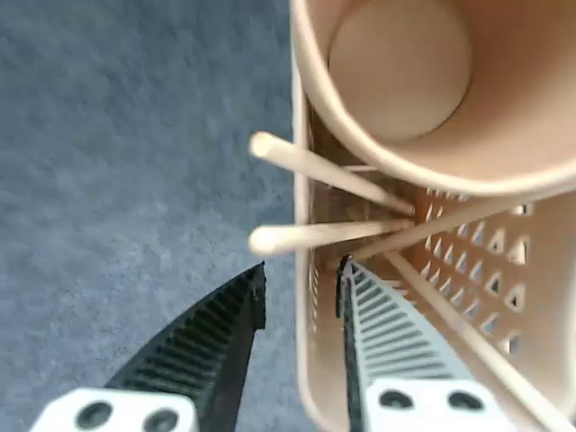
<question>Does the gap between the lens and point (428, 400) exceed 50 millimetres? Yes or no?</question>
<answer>yes</answer>
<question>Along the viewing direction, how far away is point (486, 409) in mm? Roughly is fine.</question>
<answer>That's 72 millimetres.</answer>
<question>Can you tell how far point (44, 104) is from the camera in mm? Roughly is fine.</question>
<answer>Depth: 254 millimetres.</answer>
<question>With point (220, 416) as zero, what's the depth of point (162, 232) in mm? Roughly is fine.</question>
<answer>That's about 176 millimetres.</answer>
